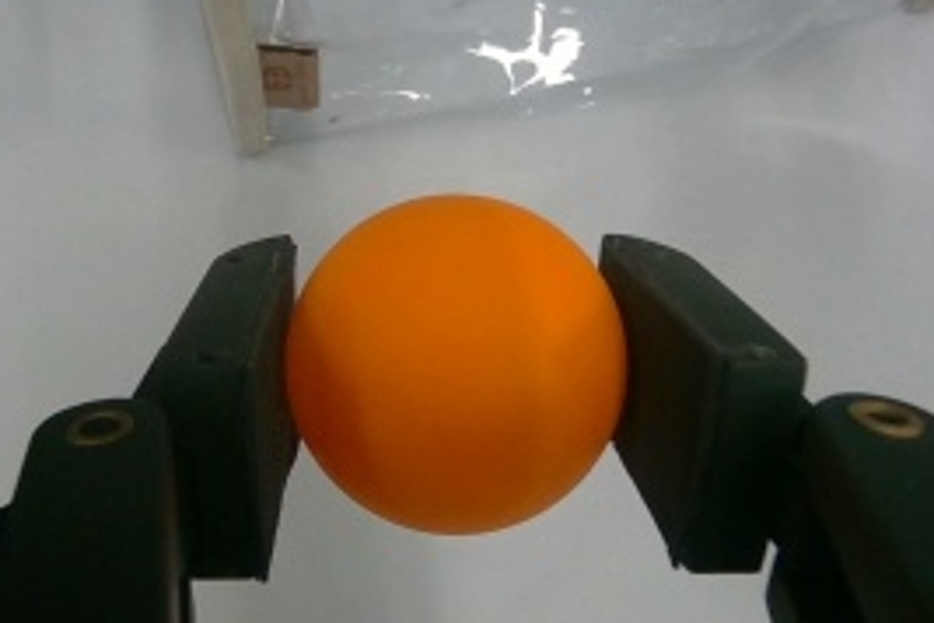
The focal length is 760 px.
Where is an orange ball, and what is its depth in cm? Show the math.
Location: (453, 334)
Opposite edges: (288, 365), (624, 365)
Span in pixels = 624 − 288 = 336 px
True span ≈ 4.1 cm
Depth = focal length × true span / span in pixels = 760 × 4.1 / 336 = 9.3 cm
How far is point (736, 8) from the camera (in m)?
0.263
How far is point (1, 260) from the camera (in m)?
0.270
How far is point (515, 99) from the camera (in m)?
0.265
